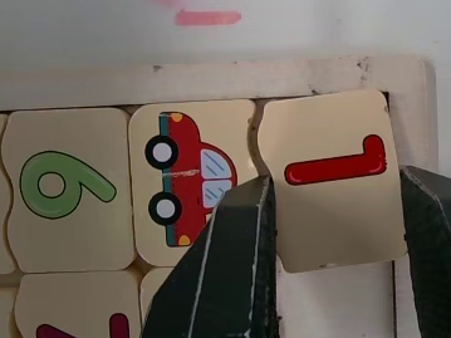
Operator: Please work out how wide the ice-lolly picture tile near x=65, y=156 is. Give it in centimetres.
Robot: 2.6cm.
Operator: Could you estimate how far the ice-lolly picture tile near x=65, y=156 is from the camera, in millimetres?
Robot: 106mm.
